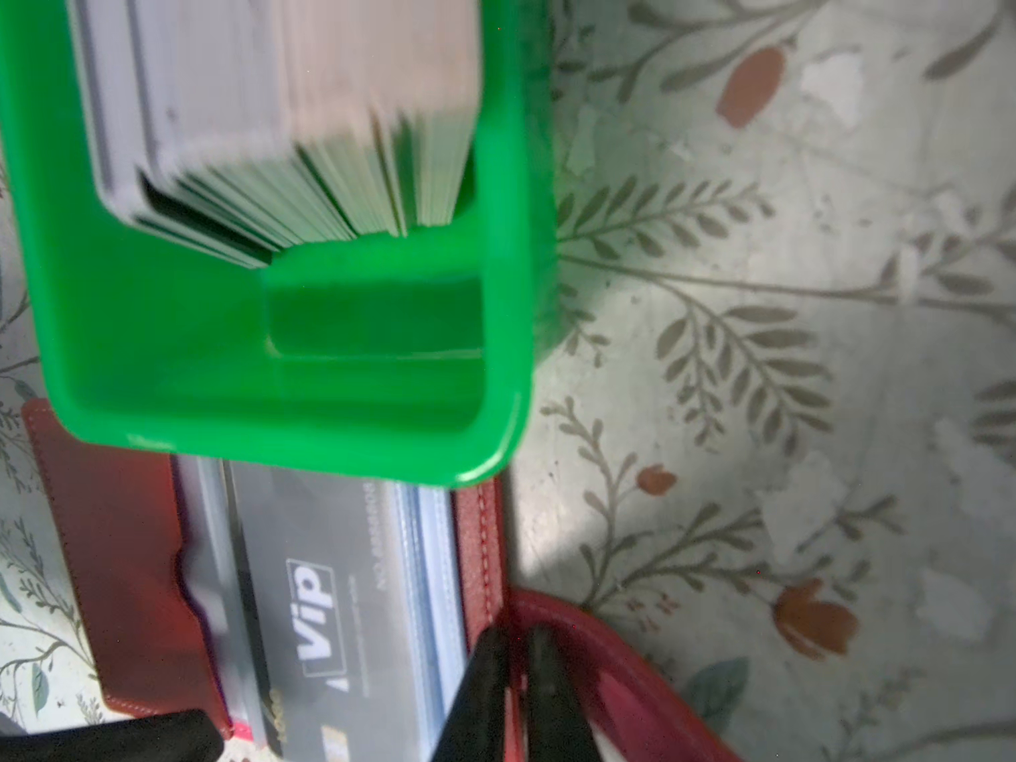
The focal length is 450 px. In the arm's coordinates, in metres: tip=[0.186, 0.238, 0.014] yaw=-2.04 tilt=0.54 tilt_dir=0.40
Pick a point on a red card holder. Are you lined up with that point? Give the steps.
Red card holder: at (110, 490)
Where the gripper would land: (514, 649)
Offset right in the image: about -0.122 m
Offset up in the image: about 0.020 m
Image right, in the arm's axes = (cos(yaw), sin(yaw)) = (cos(-2.04), sin(-2.04)) = (-0.452, -0.892)
Image up, in the arm's axes = (-sin(yaw), cos(yaw)) = (0.892, -0.452)
Move = offset right * image right + offset up * image up = -0.122 * (-0.452, -0.892) + 0.020 * (0.892, -0.452) = (0.073, 0.100) m
Goal = tip + move = (0.186, 0.238) + (0.073, 0.100) = (0.259, 0.338) m
Length of the move = sqrt(0.073^2 + 0.100^2) = 0.124 m
Lined up (within 0.02 m)? 0.124 >= 0.02, so no
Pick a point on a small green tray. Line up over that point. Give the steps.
Small green tray: at (414, 339)
Where the gripper would land: (514, 649)
Offset right in the image: about -0.024 m
Offset up in the image: about 0.061 m
Image right, in the arm's axes = (cos(yaw), sin(yaw)) = (cos(-2.04), sin(-2.04)) = (-0.452, -0.892)
Image up, in the arm's axes = (-sin(yaw), cos(yaw)) = (0.892, -0.452)
Move = offset right * image right + offset up * image up = -0.024 * (-0.452, -0.892) + 0.061 * (0.892, -0.452) = (0.065, -0.006) m
Goal = tip + move = (0.186, 0.238) + (0.065, -0.006) = (0.251, 0.232) m
Length of the move = sqrt(0.065^2 + (-0.006)^2) = 0.065 m
Lined up to begin with (within 0.02 m)? 0.065 >= 0.02, so no
